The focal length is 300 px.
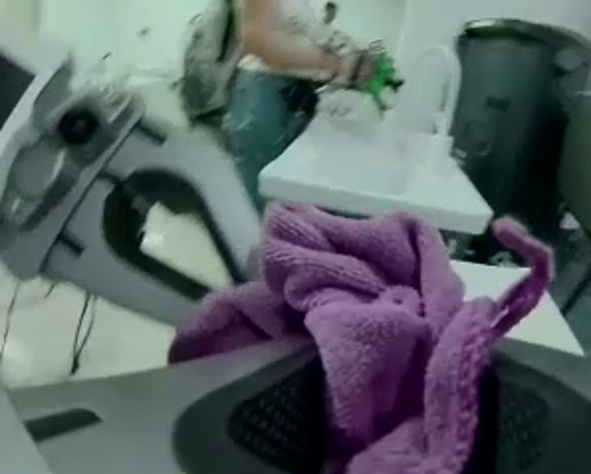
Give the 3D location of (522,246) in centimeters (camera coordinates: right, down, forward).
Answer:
(7.6, 0.6, 8.4)

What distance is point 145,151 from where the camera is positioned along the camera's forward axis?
13.4cm

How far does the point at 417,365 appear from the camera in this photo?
0.297ft

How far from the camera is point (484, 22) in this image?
0.733 m

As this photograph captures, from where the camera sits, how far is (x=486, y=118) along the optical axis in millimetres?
863

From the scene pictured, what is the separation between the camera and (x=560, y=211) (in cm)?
84.8

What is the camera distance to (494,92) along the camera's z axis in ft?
2.642

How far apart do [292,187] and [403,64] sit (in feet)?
3.280

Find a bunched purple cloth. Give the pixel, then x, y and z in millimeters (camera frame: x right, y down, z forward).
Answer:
(383, 334), at (25, 30, 88)

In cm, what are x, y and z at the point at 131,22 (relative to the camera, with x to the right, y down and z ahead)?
(-246.8, -273.2, 350.3)

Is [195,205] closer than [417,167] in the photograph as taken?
Yes

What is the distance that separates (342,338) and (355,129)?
0.981 m

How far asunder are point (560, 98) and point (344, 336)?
1105mm

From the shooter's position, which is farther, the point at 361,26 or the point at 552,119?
the point at 361,26

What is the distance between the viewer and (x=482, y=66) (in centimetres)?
83.8

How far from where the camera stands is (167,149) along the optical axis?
0.136 meters

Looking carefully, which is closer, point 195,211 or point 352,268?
point 352,268

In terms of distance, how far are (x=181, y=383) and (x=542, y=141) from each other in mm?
1126
